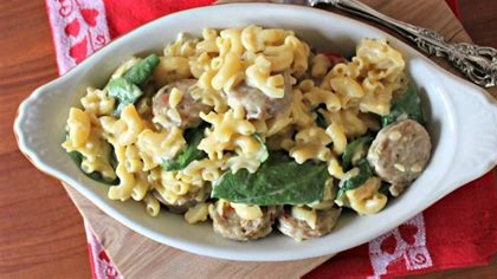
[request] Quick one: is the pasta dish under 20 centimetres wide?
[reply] yes
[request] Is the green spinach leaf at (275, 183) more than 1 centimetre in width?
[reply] yes
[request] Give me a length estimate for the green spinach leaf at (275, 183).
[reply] ~5.8 centimetres
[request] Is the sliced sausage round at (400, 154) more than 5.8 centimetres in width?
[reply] no
